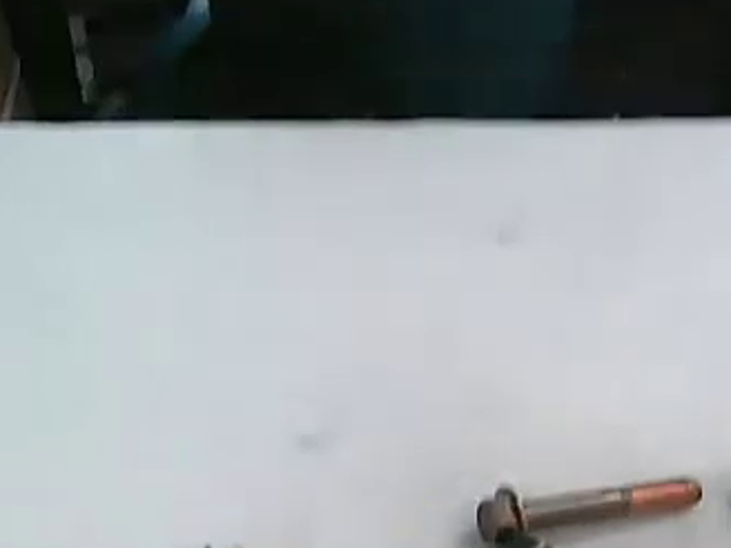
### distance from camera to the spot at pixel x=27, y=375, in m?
0.364 meters

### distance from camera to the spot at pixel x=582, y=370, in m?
0.377 meters

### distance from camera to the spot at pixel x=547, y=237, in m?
0.445 meters

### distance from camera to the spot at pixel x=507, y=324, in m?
0.397 meters

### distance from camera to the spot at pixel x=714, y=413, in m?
0.362 meters

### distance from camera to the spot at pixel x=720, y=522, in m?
0.323 meters

